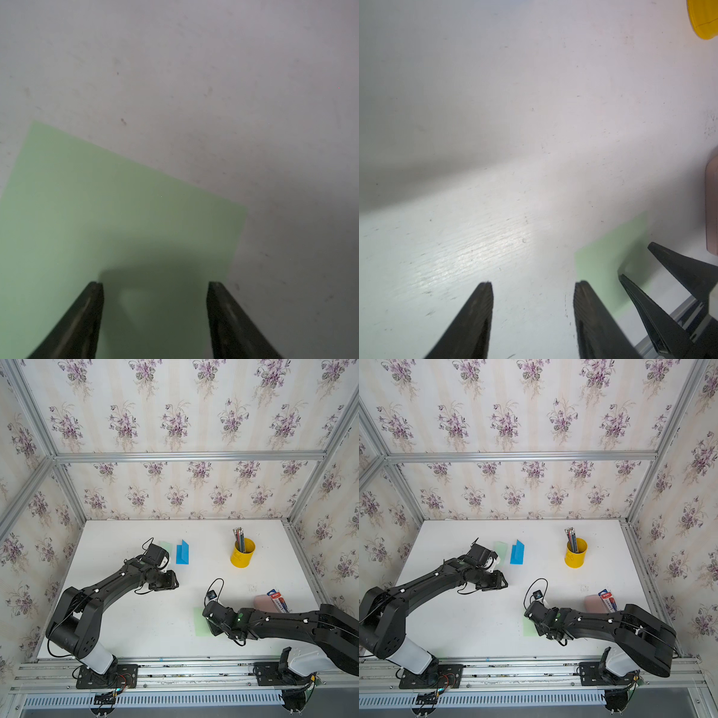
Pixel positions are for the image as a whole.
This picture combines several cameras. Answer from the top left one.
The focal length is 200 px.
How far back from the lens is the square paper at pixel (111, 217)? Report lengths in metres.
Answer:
0.098
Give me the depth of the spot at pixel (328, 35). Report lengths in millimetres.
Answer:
131
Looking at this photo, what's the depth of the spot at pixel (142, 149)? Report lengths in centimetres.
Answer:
10.3
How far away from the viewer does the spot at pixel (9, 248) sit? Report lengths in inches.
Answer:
3.4
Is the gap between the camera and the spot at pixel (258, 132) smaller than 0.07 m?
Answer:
No.
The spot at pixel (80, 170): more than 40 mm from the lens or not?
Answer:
Yes.
